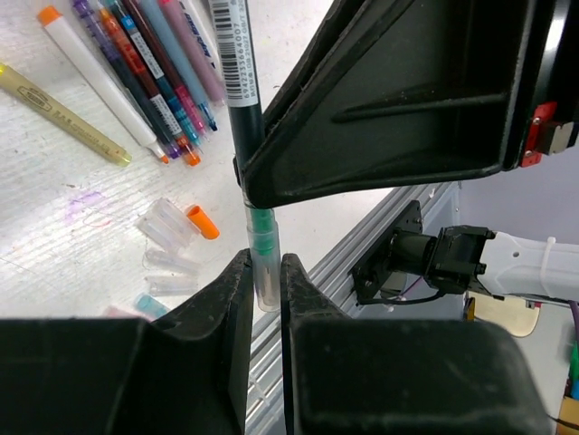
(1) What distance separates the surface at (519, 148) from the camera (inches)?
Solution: 4.1 inches
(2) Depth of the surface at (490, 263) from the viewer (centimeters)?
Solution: 41.8 centimeters
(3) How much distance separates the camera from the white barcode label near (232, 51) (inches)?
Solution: 3.6 inches
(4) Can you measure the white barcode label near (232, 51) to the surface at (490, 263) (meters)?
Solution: 0.428 meters
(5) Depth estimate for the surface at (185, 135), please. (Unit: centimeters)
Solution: 27.2 centimeters
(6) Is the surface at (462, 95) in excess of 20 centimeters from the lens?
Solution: no
